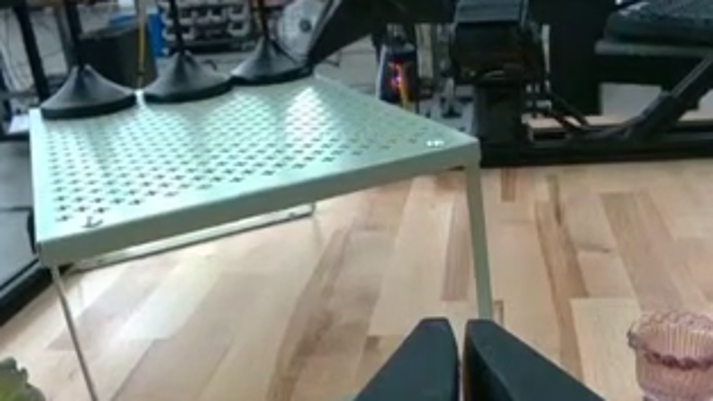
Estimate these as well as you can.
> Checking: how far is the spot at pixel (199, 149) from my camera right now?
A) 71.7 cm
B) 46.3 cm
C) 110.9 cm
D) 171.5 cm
B) 46.3 cm
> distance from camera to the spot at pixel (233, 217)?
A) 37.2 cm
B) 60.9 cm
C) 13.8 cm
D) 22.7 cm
A) 37.2 cm
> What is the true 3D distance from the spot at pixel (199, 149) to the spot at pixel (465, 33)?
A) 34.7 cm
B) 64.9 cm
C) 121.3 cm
A) 34.7 cm
